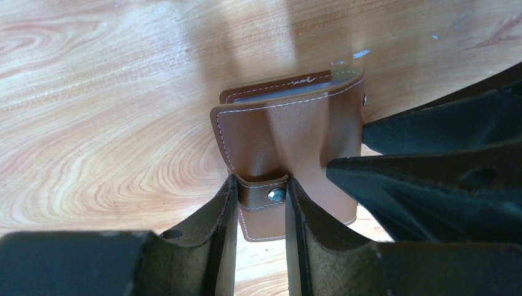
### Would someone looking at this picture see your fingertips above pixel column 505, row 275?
yes

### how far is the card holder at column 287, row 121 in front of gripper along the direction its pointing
7 mm

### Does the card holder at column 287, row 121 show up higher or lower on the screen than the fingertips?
higher

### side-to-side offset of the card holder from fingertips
11 mm to the right

